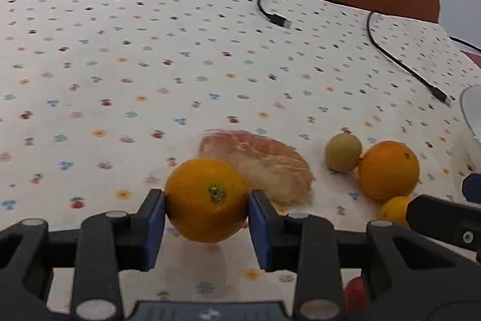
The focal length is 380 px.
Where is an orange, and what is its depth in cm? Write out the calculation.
Position in the image: (205, 192)
Edges: (203, 242), (207, 159)
Size in pixels = √((207 − 203)² + (242 − 159)²) = 83 px
True size ≈ 3.3 cm
Depth = focal length × true size ÷ size in pixels = 380 × 3.3 ÷ 83 = 15.1 cm
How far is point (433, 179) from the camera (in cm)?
25.7
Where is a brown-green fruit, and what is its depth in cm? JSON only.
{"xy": [344, 148], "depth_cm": 23.7}
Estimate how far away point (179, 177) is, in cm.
14.9
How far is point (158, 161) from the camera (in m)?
0.23
